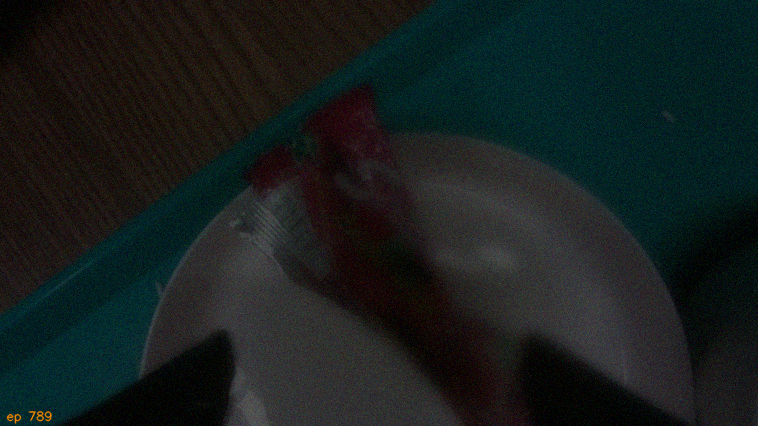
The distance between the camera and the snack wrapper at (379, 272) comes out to 10.0 centimetres.
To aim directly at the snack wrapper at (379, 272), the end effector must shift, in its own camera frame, up.
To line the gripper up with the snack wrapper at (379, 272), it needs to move 0.1 centimetres to the right.
